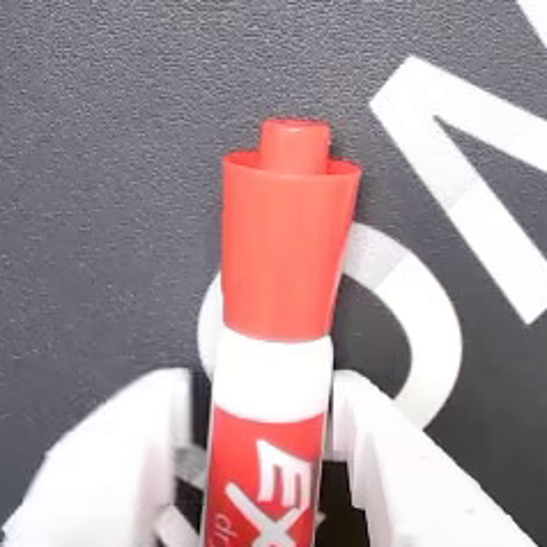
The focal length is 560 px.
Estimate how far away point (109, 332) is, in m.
0.114
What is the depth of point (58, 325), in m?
0.115
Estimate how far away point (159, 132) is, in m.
0.103
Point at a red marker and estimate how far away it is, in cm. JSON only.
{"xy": [288, 196], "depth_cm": 9.0}
